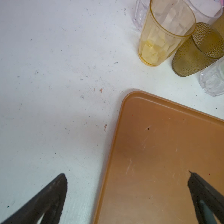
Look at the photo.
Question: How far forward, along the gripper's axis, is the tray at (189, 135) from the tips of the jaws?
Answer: Around 13.8cm.

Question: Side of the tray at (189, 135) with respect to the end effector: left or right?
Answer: Right.

